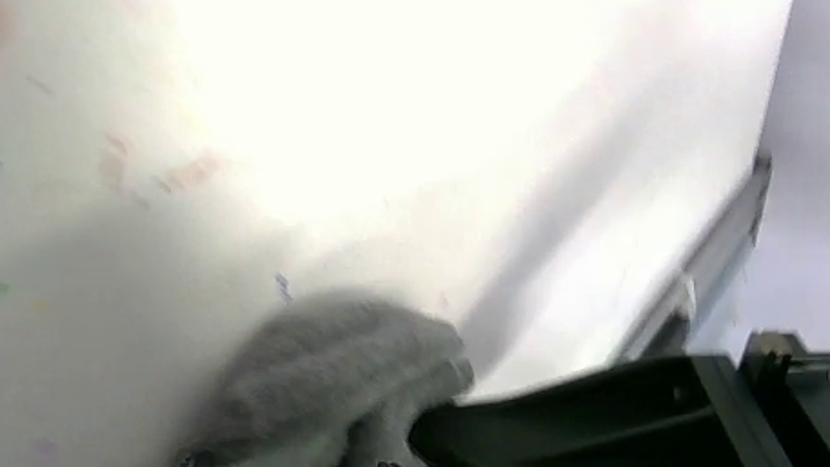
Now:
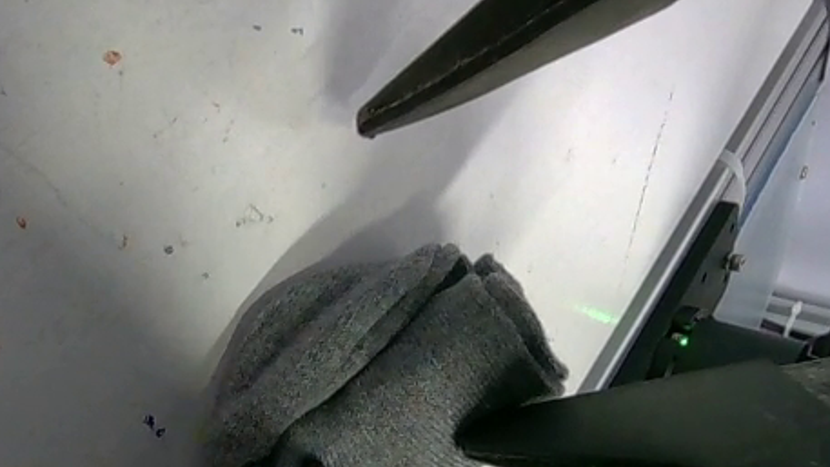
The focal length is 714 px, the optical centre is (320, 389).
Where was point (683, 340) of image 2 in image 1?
hidden
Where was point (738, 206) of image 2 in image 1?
[689, 320]
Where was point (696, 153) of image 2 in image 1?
[661, 261]
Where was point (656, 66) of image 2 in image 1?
[645, 169]
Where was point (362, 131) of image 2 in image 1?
moved
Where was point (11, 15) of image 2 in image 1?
out of view
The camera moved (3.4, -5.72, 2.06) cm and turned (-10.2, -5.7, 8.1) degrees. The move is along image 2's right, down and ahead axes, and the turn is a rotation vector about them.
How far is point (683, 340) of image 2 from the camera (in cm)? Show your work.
In image 1: hidden, so can't triangulate
Depth by eye ≈ 35.6 cm
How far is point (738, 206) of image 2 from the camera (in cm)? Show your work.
In image 1: (689, 320)
Lens distortion: small
With the camera's turn undone = (689, 320) rotated by (10.2, 5.7, -8.1) degrees = (778, 117)
Shift in y = 117 - 206 = -89 px
Pixels from centre = 117 - 389 = -272 px
Depth = (focal length × move down - pixels from centre × move ahead) / shift = (714 × (-5.72) - (-272) × 2.06) / (-89) = (-4084.08 - (-560.32)) / (-89) = -3523.76 / (-89) = 39.6 cm
